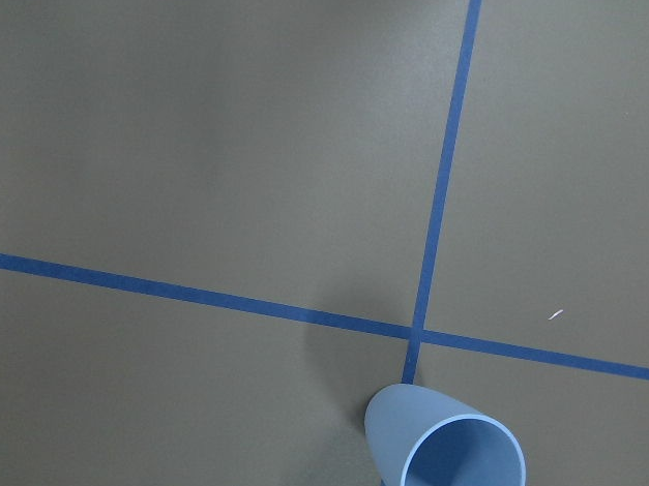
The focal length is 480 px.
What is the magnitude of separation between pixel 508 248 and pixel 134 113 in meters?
0.30

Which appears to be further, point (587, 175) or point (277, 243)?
point (587, 175)

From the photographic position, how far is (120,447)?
330mm

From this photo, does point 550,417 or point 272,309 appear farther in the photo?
point 550,417

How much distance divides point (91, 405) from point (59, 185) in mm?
151

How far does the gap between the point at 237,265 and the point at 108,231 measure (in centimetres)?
9.0

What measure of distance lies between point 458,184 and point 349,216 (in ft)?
0.30

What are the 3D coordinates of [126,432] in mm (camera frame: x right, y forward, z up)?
(-137, 331, -132)

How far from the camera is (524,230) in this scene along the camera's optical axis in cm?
39.4

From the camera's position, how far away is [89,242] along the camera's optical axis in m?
0.33

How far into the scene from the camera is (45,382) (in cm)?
32.1

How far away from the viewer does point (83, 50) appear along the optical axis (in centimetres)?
32.6

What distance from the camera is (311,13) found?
0.36 m

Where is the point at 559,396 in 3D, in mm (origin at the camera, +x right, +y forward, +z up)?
(196, 400, -128)

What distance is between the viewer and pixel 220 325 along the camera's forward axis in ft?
1.13

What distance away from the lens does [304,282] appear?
357 millimetres

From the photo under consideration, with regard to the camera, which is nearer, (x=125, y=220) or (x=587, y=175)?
(x=125, y=220)

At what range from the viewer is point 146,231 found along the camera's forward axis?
334 mm

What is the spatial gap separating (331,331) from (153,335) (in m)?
0.13

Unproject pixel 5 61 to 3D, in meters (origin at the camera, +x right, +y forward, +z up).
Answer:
(-0.211, 0.317, 0.120)

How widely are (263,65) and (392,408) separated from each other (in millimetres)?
257
